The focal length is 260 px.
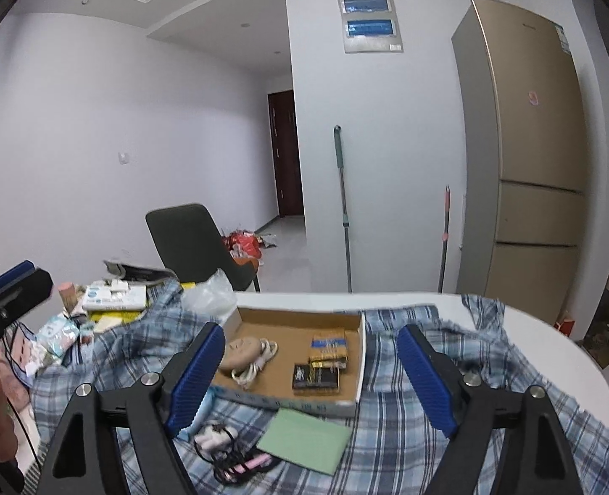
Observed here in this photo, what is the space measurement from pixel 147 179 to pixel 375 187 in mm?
1709

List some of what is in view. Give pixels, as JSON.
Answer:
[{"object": "white table", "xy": [562, 346]}]

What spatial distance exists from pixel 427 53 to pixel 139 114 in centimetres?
205.9

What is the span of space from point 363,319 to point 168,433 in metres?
0.382

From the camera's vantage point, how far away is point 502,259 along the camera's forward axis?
83.8cm

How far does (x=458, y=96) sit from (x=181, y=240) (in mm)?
1590

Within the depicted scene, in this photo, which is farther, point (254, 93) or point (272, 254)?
point (254, 93)

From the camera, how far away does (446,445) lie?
0.668 ft

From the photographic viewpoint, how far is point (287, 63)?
3015 mm

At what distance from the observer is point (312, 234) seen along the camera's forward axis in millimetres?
1559

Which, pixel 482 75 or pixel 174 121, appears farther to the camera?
pixel 174 121

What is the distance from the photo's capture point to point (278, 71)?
333.2 cm

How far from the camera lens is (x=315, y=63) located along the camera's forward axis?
1.202 m

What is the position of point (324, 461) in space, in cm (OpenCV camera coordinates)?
(2.1, 23.4, 21.0)

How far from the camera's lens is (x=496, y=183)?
0.792 meters

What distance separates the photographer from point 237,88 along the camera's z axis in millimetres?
2929

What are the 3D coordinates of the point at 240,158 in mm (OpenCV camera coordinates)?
(-838, -1169, 3185)

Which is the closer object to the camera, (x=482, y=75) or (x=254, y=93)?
(x=482, y=75)
